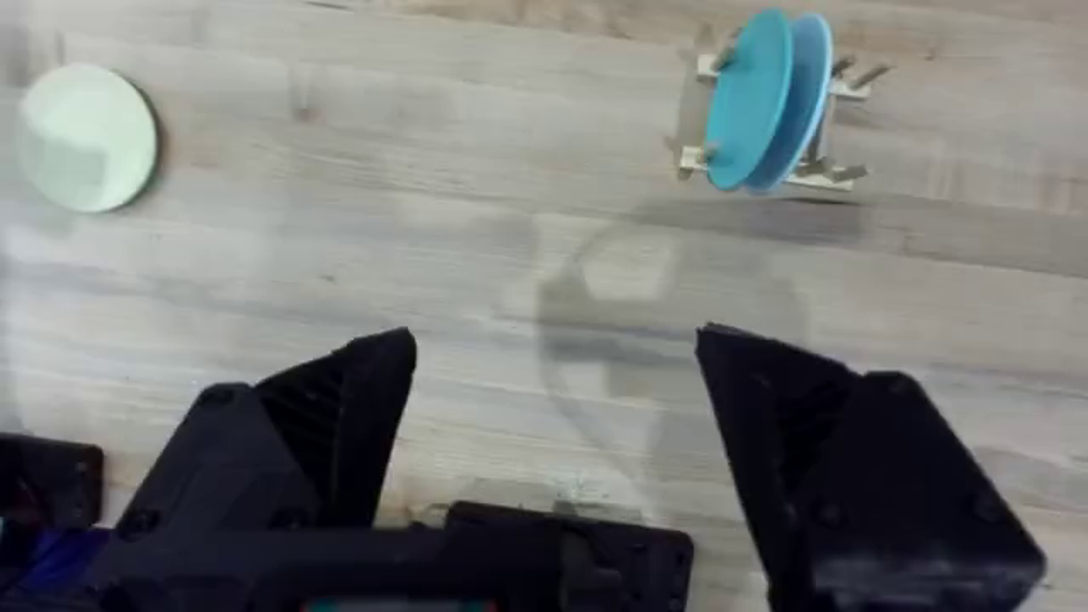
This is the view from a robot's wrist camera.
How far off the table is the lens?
19.3 in.
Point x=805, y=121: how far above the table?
4.4 in.
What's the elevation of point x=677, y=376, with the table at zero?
0.0 in.
